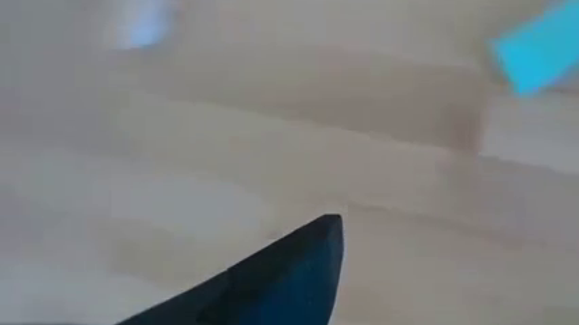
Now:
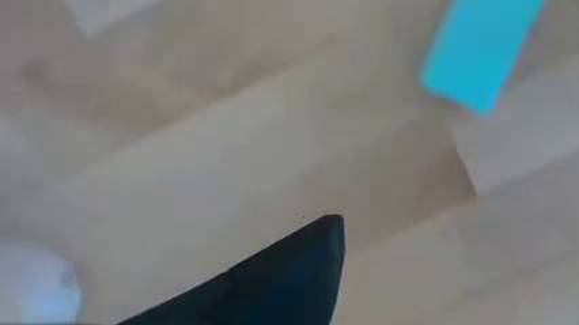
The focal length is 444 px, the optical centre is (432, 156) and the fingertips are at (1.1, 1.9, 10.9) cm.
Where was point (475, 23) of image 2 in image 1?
[552, 31]
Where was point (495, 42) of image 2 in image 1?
[557, 53]
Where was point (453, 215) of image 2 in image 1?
[450, 157]
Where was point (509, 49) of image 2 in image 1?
[563, 64]
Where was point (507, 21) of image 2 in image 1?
[575, 44]
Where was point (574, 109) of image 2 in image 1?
out of view
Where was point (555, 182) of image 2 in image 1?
[536, 183]
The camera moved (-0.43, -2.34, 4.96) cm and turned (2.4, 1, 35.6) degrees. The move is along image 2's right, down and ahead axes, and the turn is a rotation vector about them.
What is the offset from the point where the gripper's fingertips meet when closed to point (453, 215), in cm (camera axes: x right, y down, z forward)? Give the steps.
Match in image 1: (450, 157)
Lens distortion: small
Without the rotation = (450, 157) rotated by (-2.4, -1, -35.6) degrees = (446, 166)
Shift in y = 166 - 215 = -49 px
Pixels from centre = 166 - 156 = 10 px
Depth = (focal length * move down - pixels from centre * move ahead) / shift = (444 * (-2.34) - 10 * 4.96) / (-49) = (-1038.96 - 49.6) / (-49) = -1088.56 / (-49) = 22.2 cm
Right of the camera = (x - centre x) * depth / focal length = (453 - 432) * 22.2 / 444 = 1.1 cm
Down from the camera = (y - centre y) * depth / focal length = (215 - 156) * 22.2 / 444 = 2.9 cm
Offset = (right, down, depth) - fingertips = (1.1, 2.9, 22.2) - (1.1, 1.9, 10.9) = (0.0, 1.0, 11.3) cm
Would the fingertips close on that exact spot? no
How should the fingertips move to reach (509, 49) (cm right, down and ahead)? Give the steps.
Match in image 1: (563, 64)
Lens distortion: small
Without the rotation = (563, 64) rotated by (-2.4, -1, -35.6) degrees = (483, 27)
Shift in x = 483 - 509 = -26 px
Pixels from centre = 483 - 432 = 51 px
Depth = (focal length * move right - pixels from centre * move ahead) / shift = (444 * (-0.43) - 51 * 4.96) / (-26) = (-190.92 - 252.96) / (-26) = -443.88 / (-26) = 17.1 cm
Right of the camera = (x - centre x) * depth / focal length = (509 - 432) * 17.1 / 444 = 3.0 cm
Down from the camera = (y - centre y) * depth / focal length = (49 - 156) * 17.1 / 444 = -4.1 cm
Offset = (right, down, depth) - fingertips = (3.0, -4.1, 17.1) - (1.1, 1.9, 10.9) = (1.9, -6.0, 6.2) cm
Would the fingertips close on that exact spot? no
